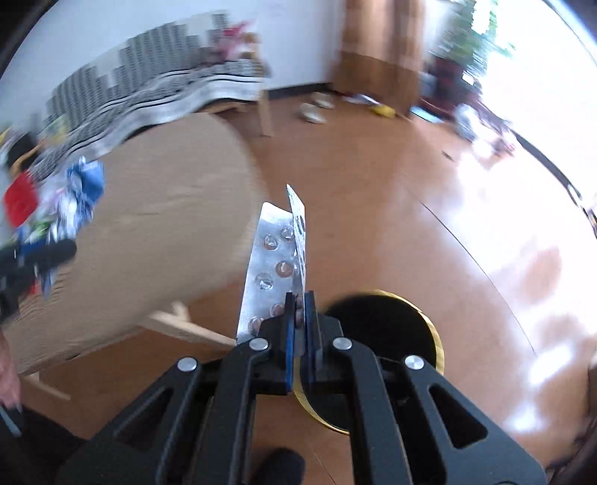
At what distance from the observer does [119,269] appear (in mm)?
196

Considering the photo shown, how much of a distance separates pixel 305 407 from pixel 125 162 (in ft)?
1.810

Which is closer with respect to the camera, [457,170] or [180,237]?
[180,237]

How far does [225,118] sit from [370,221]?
1.400 m

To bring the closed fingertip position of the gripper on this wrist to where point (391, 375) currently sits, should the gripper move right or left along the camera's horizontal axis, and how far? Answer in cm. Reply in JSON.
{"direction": "right", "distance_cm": 3.0}

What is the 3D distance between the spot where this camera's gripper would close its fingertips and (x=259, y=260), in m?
0.038

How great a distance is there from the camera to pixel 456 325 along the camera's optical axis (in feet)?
1.791

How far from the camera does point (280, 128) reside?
1.305m

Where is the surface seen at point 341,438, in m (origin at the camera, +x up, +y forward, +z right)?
(-0.469, 0.399, 0.101)

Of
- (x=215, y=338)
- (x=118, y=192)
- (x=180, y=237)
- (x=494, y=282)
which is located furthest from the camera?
(x=494, y=282)

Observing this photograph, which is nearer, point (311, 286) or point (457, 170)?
point (311, 286)

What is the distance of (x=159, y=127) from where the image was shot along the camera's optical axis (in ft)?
1.460

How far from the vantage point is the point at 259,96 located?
987mm

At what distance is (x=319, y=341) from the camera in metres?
0.078

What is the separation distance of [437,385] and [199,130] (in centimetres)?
49.3

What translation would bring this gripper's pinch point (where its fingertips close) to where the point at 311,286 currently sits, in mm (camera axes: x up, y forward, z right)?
(-86, 531, 33)

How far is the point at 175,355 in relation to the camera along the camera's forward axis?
0.534m

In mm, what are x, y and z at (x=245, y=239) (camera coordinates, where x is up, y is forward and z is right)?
(5, 214, -52)

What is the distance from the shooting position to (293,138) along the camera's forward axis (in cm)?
120.7

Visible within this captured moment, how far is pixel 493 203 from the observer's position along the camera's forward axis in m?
0.866

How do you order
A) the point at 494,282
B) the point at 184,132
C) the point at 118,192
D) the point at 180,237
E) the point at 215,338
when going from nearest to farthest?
the point at 180,237, the point at 118,192, the point at 184,132, the point at 215,338, the point at 494,282

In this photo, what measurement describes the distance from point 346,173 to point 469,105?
5.497 ft

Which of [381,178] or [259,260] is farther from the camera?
[381,178]

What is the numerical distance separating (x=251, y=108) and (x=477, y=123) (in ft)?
6.213

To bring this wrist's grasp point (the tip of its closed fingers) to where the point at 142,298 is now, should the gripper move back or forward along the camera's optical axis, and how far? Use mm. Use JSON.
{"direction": "forward", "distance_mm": 46}

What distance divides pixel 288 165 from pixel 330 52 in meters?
1.503

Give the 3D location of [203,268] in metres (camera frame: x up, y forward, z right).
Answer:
(-0.021, 0.195, -0.088)
